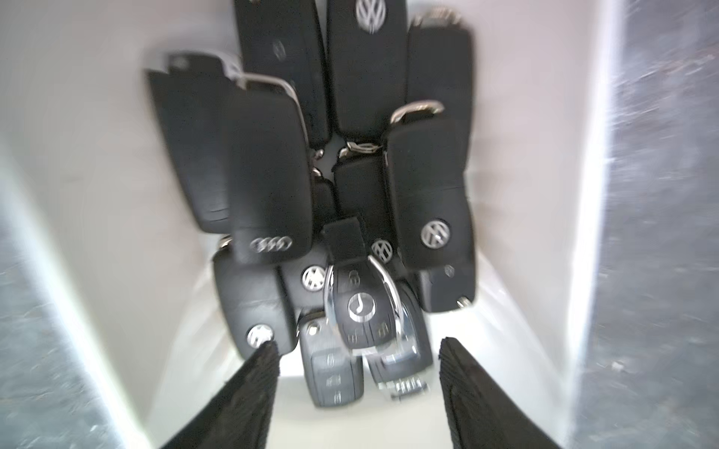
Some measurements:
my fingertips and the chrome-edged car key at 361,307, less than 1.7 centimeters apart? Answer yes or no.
No
